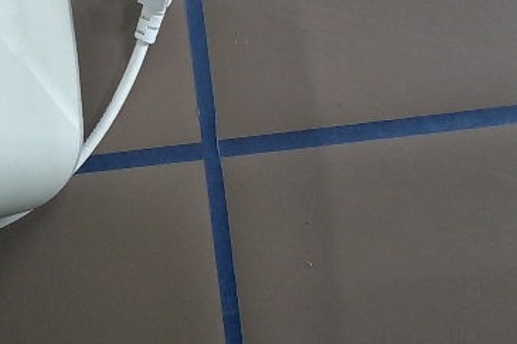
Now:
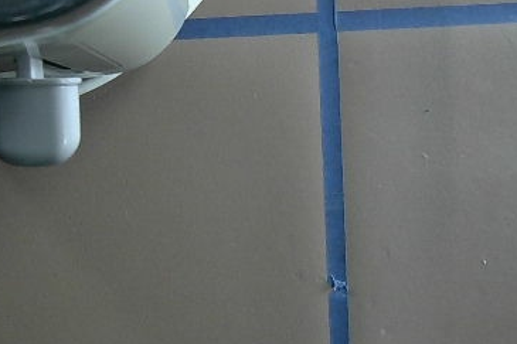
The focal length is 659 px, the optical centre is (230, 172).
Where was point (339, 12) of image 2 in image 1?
[220, 140]
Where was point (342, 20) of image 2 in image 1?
[223, 147]
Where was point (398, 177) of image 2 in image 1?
[287, 284]
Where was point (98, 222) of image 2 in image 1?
[30, 331]
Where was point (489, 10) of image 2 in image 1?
[358, 129]
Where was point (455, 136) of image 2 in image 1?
[336, 245]
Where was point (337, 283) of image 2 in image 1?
out of view
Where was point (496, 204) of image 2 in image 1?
[381, 306]
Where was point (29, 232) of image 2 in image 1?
out of view
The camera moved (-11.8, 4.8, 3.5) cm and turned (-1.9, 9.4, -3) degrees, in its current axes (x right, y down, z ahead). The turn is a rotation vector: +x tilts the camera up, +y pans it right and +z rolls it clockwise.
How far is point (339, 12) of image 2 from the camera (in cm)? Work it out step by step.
In image 1: (220, 140)
Lens distortion: small
Corrected for the turn = (220, 140) rotated by (1.9, -9.4, 3) degrees = (113, 114)
Parallax in x = 113 - 339 = -226 px
Pixels from centre = 113 - 230 = -117 px
Depth = (focal length * move right - pixels from centre * move ahead) / parallax = (659 * (-11.8) - (-117) * 3.5) / (-226) = (-7776.2 - (-409.5)) / (-226) = -7366.7 / (-226) = 32.6 cm
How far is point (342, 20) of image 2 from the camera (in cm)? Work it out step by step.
In image 1: (223, 147)
Lens distortion: small
Corrected for the turn = (223, 147) rotated by (1.9, -9.4, 3) degrees = (116, 121)
Parallax in x = 116 - 342 = -226 px
Pixels from centre = 116 - 230 = -114 px
Depth = (focal length * move right - pixels from centre * move ahead) / parallax = (659 * (-11.8) - (-114) * 3.5) / (-226) = (-7776.2 - (-399)) / (-226) = -7377.2 / (-226) = 32.6 cm
